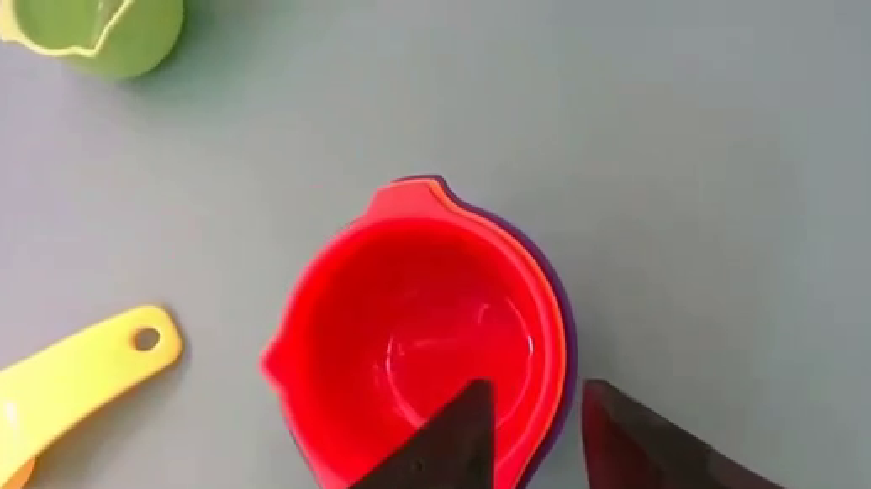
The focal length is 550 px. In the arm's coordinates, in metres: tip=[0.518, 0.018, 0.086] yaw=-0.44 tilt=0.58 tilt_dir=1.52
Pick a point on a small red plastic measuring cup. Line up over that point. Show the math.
Small red plastic measuring cup: pixel (409, 345)
Spot straight below the gripper: (552, 403)
Error right in the image ≈ -0.048 m
Error up in the image ≈ 0.018 m
Image right, in the arm's axes = (cos(yaw), sin(yaw)) = (cos(-0.44), sin(-0.44)) = (0.905, -0.426)
Image up, in the arm's axes = (-sin(yaw), cos(yaw)) = (0.426, 0.905)
Move = error right * image right + error up * image up = -0.048 * (0.905, -0.426) + 0.018 * (0.426, 0.905) = (-0.036, 0.037) m
Target = tip + move = (0.518, 0.018) + (-0.036, 0.037) = (0.482, 0.055) m
Distance to move = sqrt((-0.036)^2 + 0.037^2) = 0.052 m
Lined up before the move (within 0.02 m)? 0.052 >= 0.02, so no
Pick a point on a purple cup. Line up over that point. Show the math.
Purple cup: pixel (570, 345)
Spot straight below the gripper: (552, 403)
Error right in the image ≈ 0.003 m
Error up in the image ≈ 0.014 m
Image right, in the arm's axes = (cos(yaw), sin(yaw)) = (cos(-0.44), sin(-0.44)) = (0.905, -0.426)
Image up, in the arm's axes = (-sin(yaw), cos(yaw)) = (0.426, 0.905)
Move = error right * image right + error up * image up = 0.003 * (0.905, -0.426) + 0.014 * (0.426, 0.905) = (0.009, 0.011) m
Target = tip + move = (0.518, 0.018) + (0.009, 0.011) = (0.527, 0.029) m
Distance to move = sqrt(0.009^2 + 0.011^2) = 0.014 m
Lined up before the move (within 0.02 m)? 0.014 < 0.02, so yes
